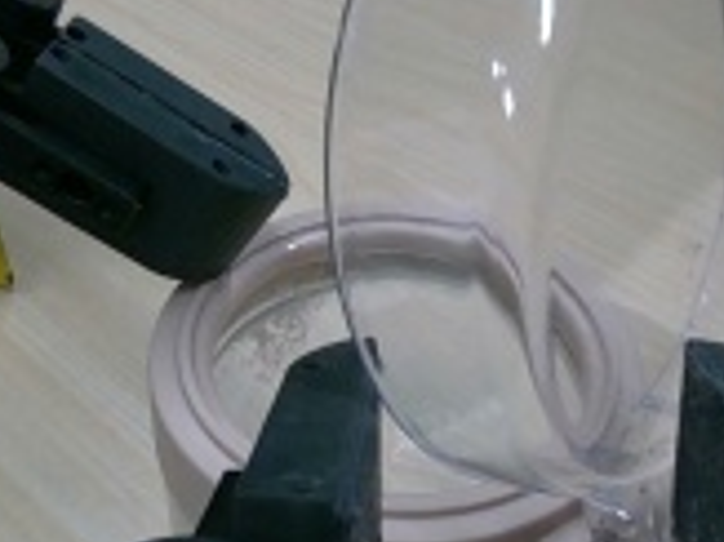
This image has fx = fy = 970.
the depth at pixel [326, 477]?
Approximately 0.073 m.
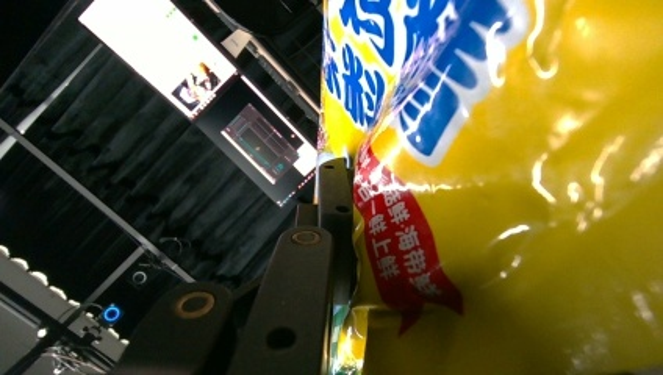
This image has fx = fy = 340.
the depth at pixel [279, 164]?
Approximately 1.837 m.
